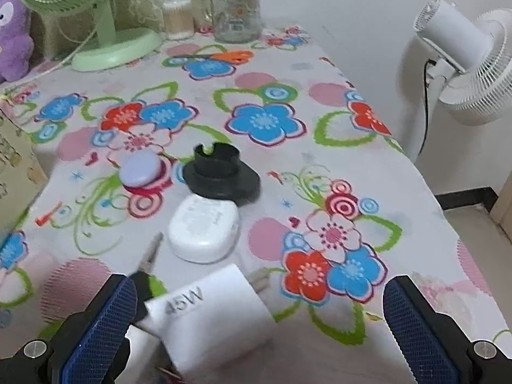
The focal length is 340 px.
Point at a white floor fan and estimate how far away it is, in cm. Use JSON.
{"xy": [479, 65], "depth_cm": 53.3}
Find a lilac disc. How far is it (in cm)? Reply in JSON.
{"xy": [141, 169], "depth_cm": 27.3}
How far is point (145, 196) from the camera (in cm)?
26.3
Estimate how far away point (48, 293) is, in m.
0.193
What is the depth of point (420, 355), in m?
0.078
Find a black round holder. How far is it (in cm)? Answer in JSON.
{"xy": [220, 177], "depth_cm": 24.7}
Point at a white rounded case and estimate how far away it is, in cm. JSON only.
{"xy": [203, 229], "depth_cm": 21.1}
